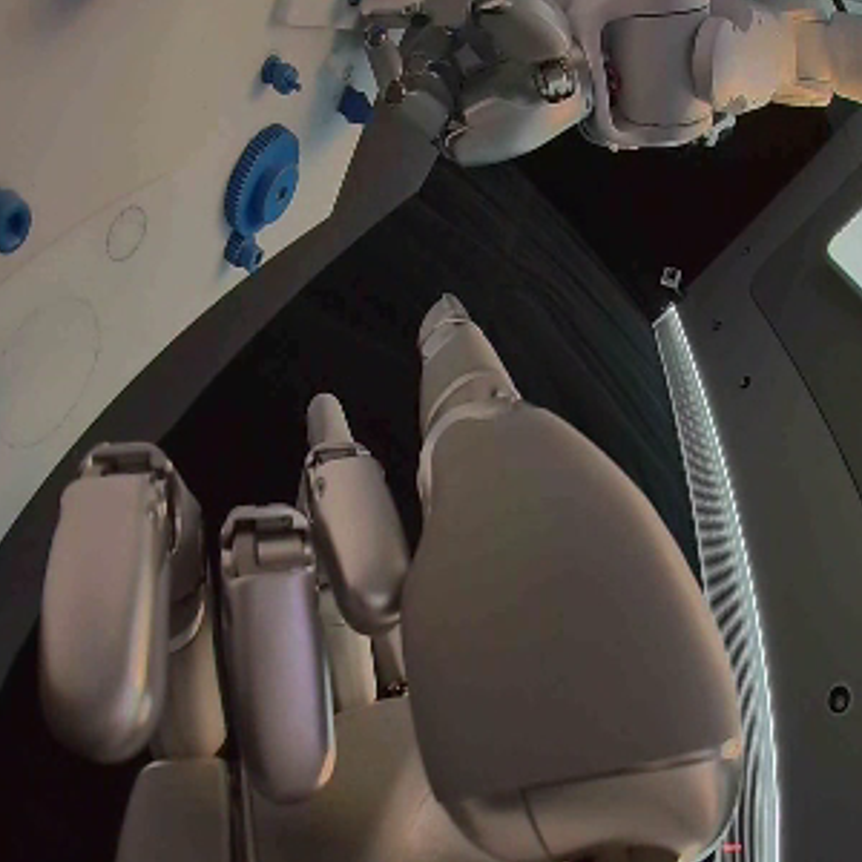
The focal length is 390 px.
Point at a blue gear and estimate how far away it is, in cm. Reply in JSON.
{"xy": [262, 182], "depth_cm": 19.5}
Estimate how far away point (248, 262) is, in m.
0.230
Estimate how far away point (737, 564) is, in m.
1.317
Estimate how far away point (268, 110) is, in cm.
17.5
